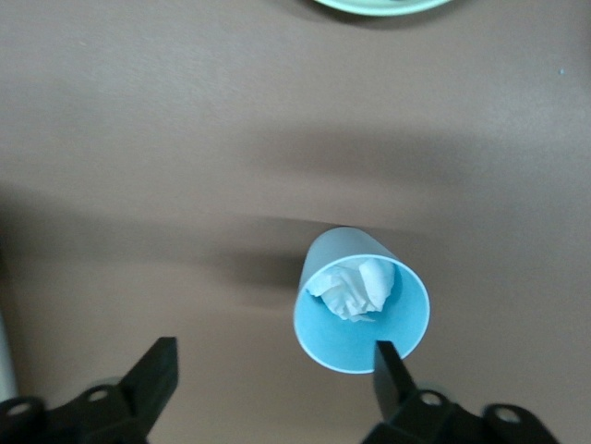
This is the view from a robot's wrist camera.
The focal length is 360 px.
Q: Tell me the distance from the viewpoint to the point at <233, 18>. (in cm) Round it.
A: approx. 23 cm
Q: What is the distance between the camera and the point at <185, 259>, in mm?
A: approx. 277 mm
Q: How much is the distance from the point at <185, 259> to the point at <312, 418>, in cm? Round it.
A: approx. 19 cm
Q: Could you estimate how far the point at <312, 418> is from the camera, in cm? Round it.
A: approx. 32 cm
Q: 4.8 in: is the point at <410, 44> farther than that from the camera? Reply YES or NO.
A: YES
